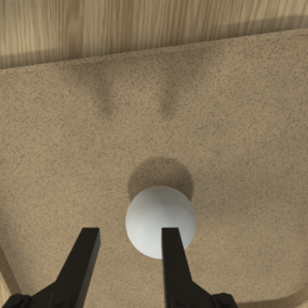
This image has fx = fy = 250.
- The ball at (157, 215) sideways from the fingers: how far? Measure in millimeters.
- Right 15 mm
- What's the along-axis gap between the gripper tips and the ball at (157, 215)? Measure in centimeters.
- ~4.2 cm
